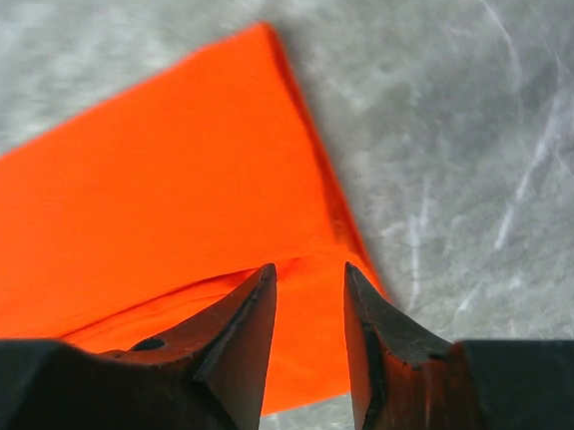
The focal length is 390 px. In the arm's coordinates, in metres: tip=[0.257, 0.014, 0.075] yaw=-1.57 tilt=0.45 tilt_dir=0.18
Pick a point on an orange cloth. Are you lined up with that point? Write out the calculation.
Orange cloth: pixel (142, 208)
Going straight down, the gripper lands at: (324, 210)
Gap right in the image ≈ -0.100 m
Gap up in the image ≈ -0.001 m
Image right, in the arm's axes = (cos(yaw), sin(yaw)) = (cos(-1.57), sin(-1.57)) = (0.001, -1.000)
Image up, in the arm's axes = (-sin(yaw), cos(yaw)) = (1.000, 0.001)
Move = gap right * image right + gap up * image up = -0.100 * (0.001, -1.000) + (-0.001) * (1.000, 0.001) = (-0.001, 0.100) m
New position = tip + move = (0.257, 0.014) + (-0.001, 0.100) = (0.256, 0.114) m
Distance to move = sqrt((-0.001)^2 + 0.100^2) = 0.100 m
Lined up (within 0.02 m)? 0.100 >= 0.02, so no
